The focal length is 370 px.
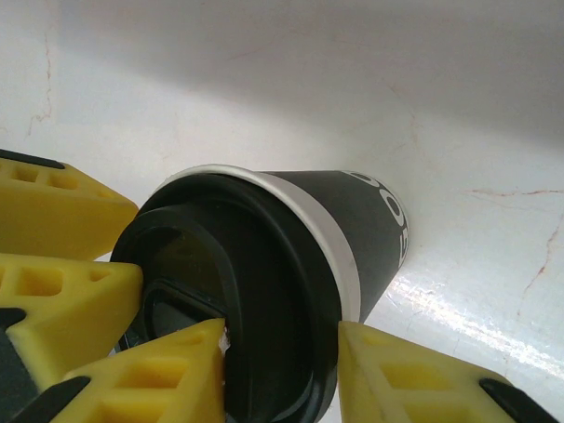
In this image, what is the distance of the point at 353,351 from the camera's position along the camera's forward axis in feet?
0.246

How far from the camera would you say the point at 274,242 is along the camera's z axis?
0.098m

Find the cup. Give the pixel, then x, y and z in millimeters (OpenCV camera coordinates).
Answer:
(366, 227), at (30, 6, 131)

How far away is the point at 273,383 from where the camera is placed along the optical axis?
88mm

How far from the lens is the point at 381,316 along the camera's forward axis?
20.7cm

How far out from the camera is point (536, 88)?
5.88 inches

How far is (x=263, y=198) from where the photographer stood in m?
0.100

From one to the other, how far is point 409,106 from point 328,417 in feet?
0.659

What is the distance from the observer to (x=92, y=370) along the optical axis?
0.067 metres

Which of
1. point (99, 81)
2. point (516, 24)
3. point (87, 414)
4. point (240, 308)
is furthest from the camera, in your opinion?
point (99, 81)

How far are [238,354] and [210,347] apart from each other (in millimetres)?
11

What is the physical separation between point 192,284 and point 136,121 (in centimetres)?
24.6

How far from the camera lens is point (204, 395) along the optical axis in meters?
0.064

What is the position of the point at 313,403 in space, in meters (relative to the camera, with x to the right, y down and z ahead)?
(0.008, 0.050, 0.095)

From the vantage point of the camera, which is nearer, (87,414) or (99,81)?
(87,414)

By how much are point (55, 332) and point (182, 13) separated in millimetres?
241

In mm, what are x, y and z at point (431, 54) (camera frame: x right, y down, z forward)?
(70, -74, 169)

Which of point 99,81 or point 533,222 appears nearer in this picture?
point 533,222
